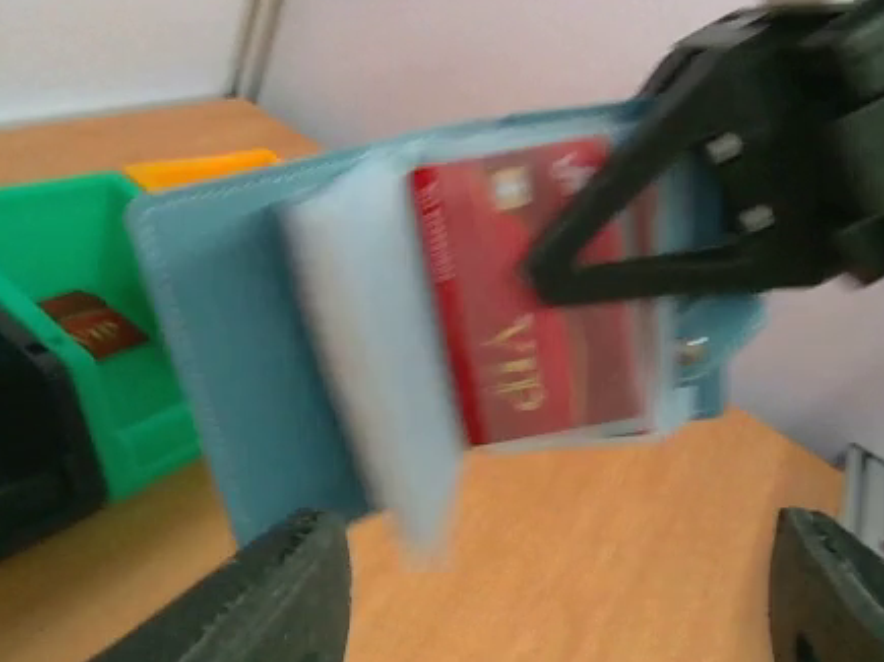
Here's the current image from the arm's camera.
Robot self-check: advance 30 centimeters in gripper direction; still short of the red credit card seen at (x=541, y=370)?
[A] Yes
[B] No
B
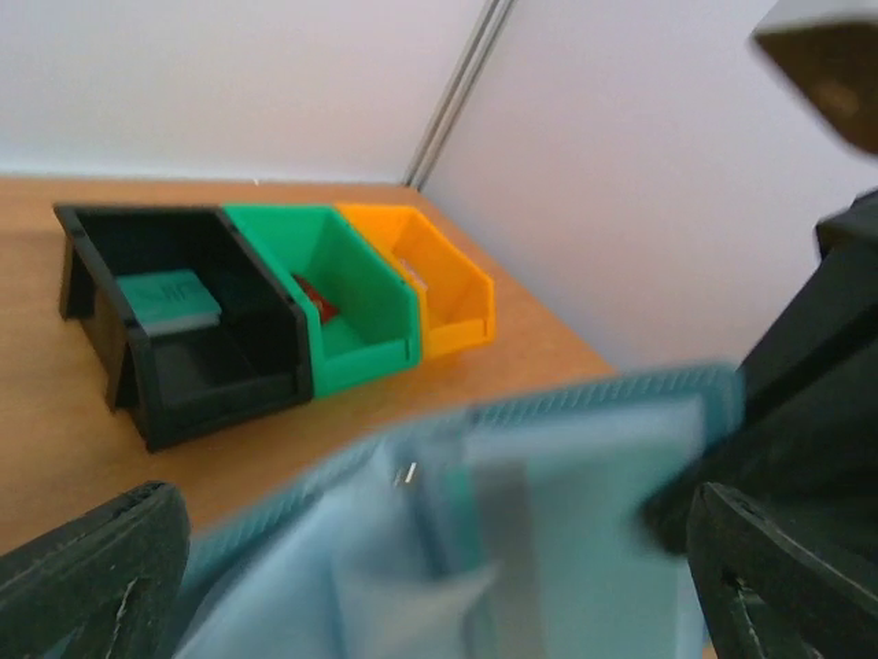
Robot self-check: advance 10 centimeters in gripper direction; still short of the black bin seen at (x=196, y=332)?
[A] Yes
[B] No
A
